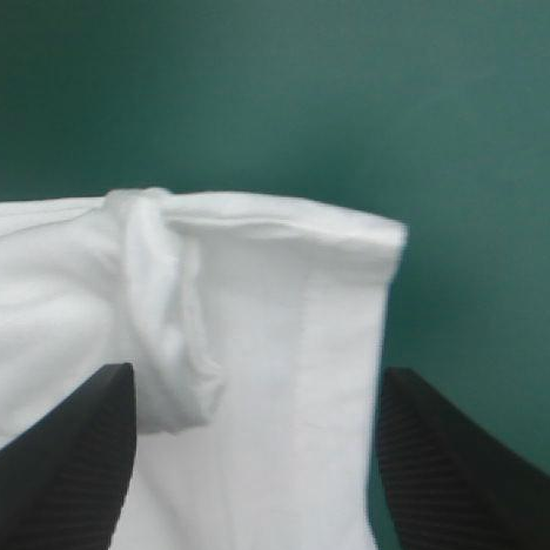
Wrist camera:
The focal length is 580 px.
Q: how far in front of the tool tip is the fabric @ x=240, y=300, along the approach
Answer in cm. Tell me briefly.
A: 5.7 centimeters or so.
Q: Please report the left/right offset of the fabric @ x=240, y=300 from the gripper. Answer in cm. Tell me briefly.
A: Maybe 0.5 centimeters to the left.
